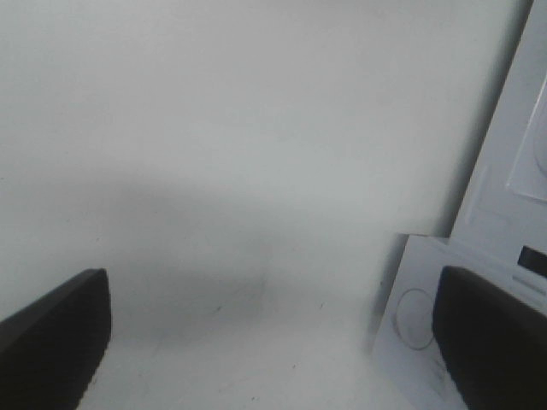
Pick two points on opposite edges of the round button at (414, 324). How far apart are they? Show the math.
Physical span ≈ 3.7 cm
Edges: (414, 289), (414, 348)
Span in pixels = 348 − 289 = 59 px
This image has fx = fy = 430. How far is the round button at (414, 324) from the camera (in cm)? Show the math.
Depth = focal length × physical span ÷ span in pixels = 430 × 3.7 ÷ 59 = 27.0 cm
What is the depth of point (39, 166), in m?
0.225
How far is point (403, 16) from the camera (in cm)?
27.5
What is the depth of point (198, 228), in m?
0.261
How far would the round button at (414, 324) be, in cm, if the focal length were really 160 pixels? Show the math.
Depth = focal length × physical span ÷ span in pixels = 160 × 3.7 ÷ 59 = 10.0 cm
